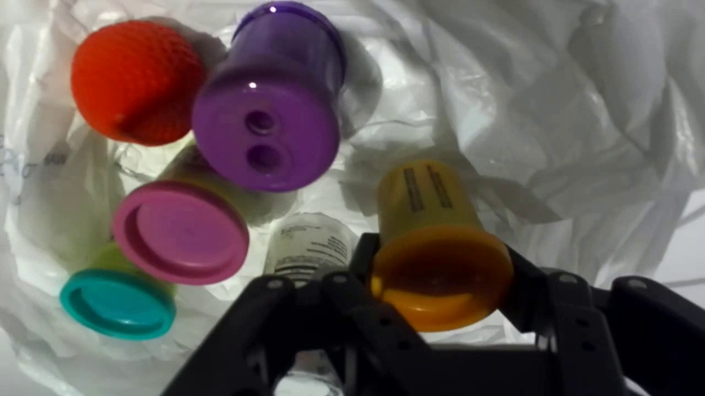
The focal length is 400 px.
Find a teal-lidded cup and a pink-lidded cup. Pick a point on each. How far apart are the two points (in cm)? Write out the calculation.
Teal-lidded cup: pixel (118, 302), depth ≈ 19.1 cm
Pink-lidded cup: pixel (184, 231), depth ≈ 15.8 cm
Offset across the image ≈ 5.8 cm
Depth offset = 19.1 - 15.8 = 3.3 cm
Distance = √(offset across the image² + depth offset²) = √(5.8² + 3.3²) = 6.7 cm
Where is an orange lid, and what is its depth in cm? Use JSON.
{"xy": [442, 279], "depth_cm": 14.2}
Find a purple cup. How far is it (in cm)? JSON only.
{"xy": [269, 121], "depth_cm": 11.9}
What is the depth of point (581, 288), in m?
0.119
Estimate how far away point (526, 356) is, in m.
0.094
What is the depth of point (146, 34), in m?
0.138
